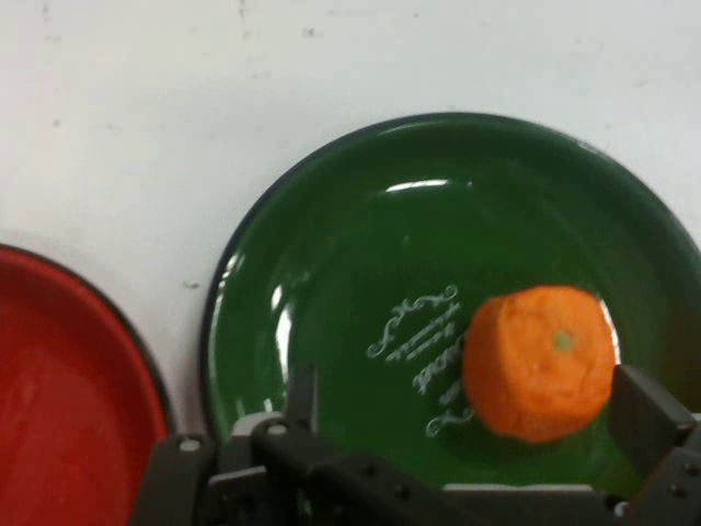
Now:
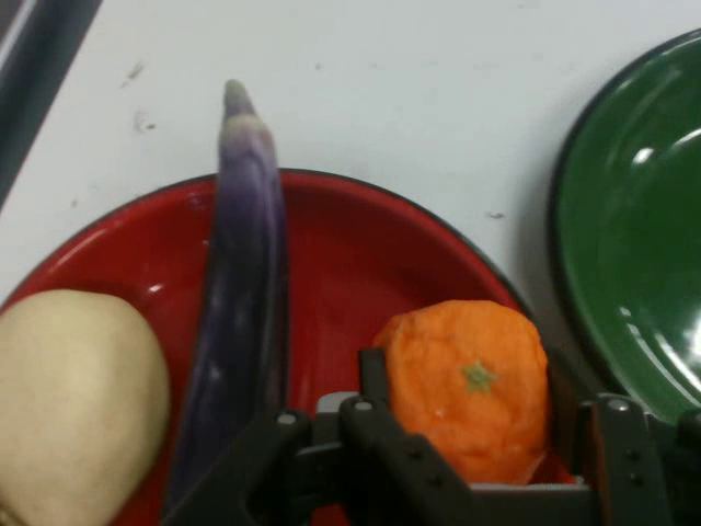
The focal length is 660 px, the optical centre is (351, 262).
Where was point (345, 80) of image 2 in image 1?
[78, 141]
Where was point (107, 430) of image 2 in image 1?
out of view
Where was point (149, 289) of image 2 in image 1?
out of view
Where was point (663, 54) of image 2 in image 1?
[334, 152]
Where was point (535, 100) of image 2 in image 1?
[249, 175]
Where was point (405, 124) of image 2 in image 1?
[127, 190]
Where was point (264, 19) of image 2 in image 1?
[10, 70]
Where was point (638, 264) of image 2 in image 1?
[301, 344]
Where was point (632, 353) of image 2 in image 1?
hidden
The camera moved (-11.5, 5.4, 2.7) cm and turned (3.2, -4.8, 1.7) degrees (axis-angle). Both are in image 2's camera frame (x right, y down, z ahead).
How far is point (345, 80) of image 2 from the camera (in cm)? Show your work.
Match in image 1: (78, 141)
Lens distortion: small
Without the rotation = (78, 141) rotated by (-3.2, 4.8, -1.7) degrees = (140, 189)
Parallax in x = 140 - 345 = -205 px
Pixels from centre = 140 - 351 = -211 px
Depth = (focal length * move right - pixels from centre * move ahead) / parallax = (660 * (-11.5) - (-211) * 2.7) / (-205) = (-7590 - (-569.7)) / (-205) = -7020.3 / (-205) = 34.2 cm
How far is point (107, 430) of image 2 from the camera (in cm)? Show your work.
Match in image 1: out of view, so can't triangulate
Depth: about 23.3 cm
